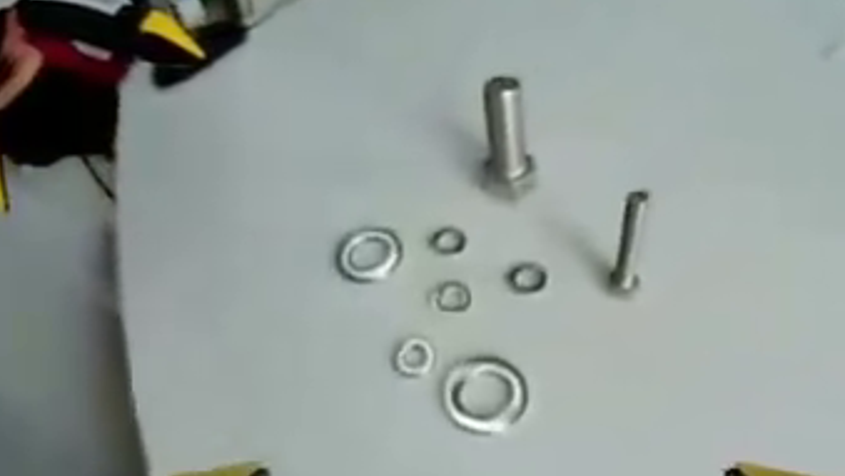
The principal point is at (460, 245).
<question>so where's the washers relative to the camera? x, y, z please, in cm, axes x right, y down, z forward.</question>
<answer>(0.5, 6.2, 21.7)</answer>
